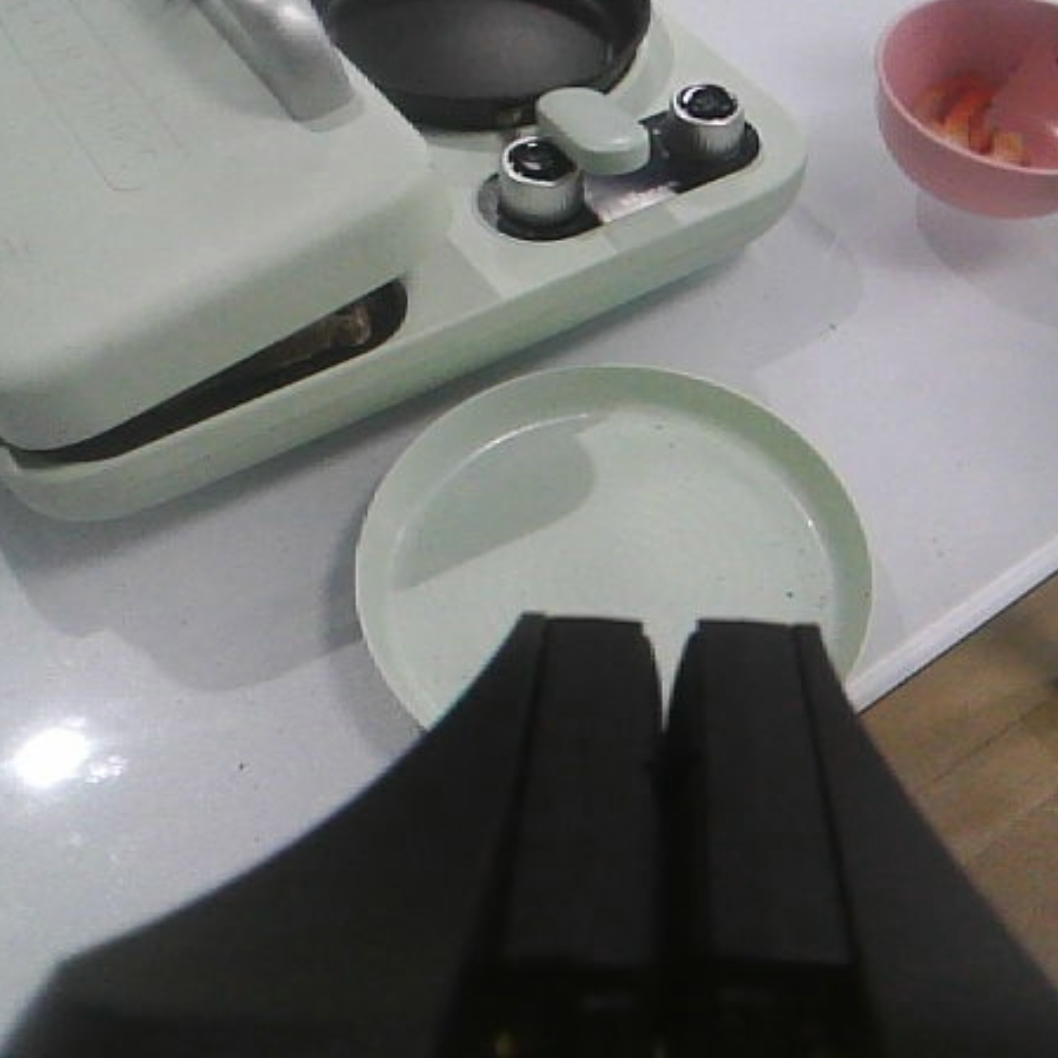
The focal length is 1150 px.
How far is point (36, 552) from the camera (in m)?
0.424
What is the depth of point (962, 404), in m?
0.507
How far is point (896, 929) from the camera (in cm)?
7.2
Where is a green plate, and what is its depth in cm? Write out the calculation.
Location: (639, 493)
Edges: (357, 564), (851, 503)
Size in pixels = √((851 − 357)² + (564 − 503)²) = 498 px
Physical size ≈ 18.4 cm
Depth = focal length × physical size / size in pixels = 1150 × 18.4 / 498 = 42.5 cm
